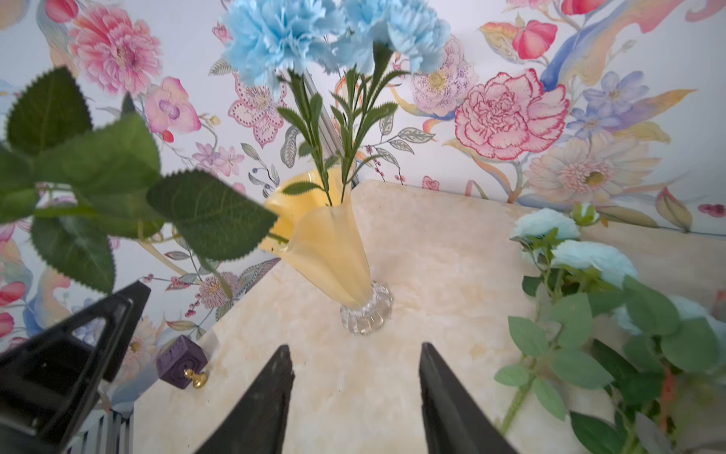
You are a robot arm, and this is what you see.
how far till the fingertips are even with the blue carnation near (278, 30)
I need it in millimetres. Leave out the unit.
94
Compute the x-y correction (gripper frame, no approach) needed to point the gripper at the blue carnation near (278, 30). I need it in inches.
left 1.6, then up 4.3
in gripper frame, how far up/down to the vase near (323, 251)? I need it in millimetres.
down 77
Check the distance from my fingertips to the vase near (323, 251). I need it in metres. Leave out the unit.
0.204
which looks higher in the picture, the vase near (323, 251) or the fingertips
the vase near (323, 251)
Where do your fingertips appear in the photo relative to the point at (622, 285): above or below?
below
